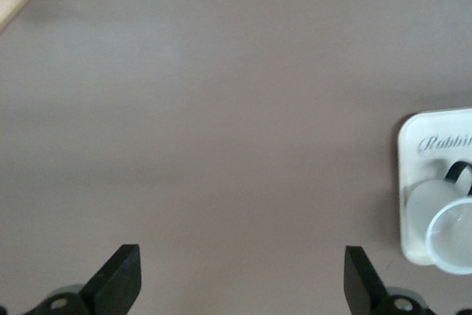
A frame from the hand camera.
[request] Are both of these false from the camera's view: 'the cup at (462, 228) is left of the gripper' and 'the gripper is right of the cup at (462, 228)'?
[reply] yes
[request] To get the cup at (462, 228) out of the picture by the longest sideways route, do I slide it left or right?
[reply] left
